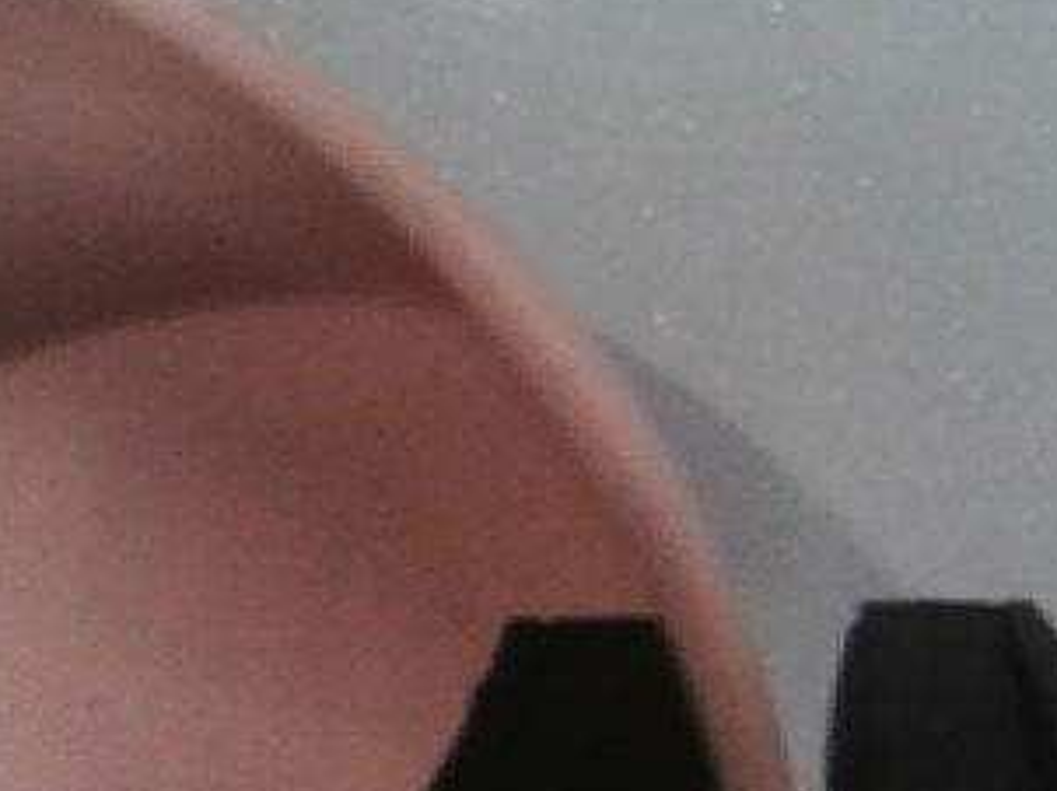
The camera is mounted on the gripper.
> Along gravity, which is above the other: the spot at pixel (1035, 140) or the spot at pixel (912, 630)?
the spot at pixel (912, 630)
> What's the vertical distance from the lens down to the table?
14.5 centimeters
